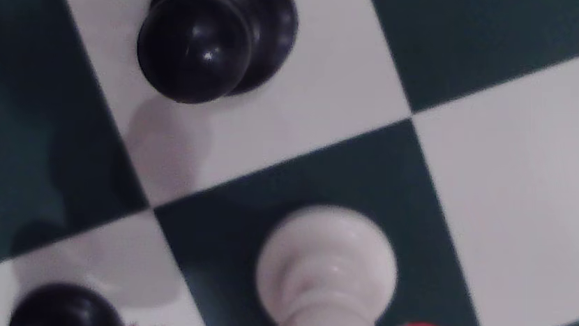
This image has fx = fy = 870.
Query: Measure the point at (217,294) to the point at (466,10), straight line. Measure in inches. No need to be exact. Use a full sentence.
Result: The distance separating the point at (217,294) and the point at (466,10) is roughly 2 inches.
Query: Check: the point at (95,140) nearer than 6.4 inches to camera? Reply YES or NO.
Result: YES.
Query: Give me the depth of the point at (80,90). Measure in inches. No need to be exact. Use a full sentence.
Result: Relative to the camera, the point at (80,90) sits at a depth of 4 inches.
Query: Does the point at (466,89) lie beyond 2.7 inches of the camera? Reply YES or NO.
Result: YES.
Query: Estimate the camera's range to the point at (466,10). Measure in inches. No need to be exact. Use a full sentence.
Result: From the look of it, the point at (466,10) is 4 inches from the camera.
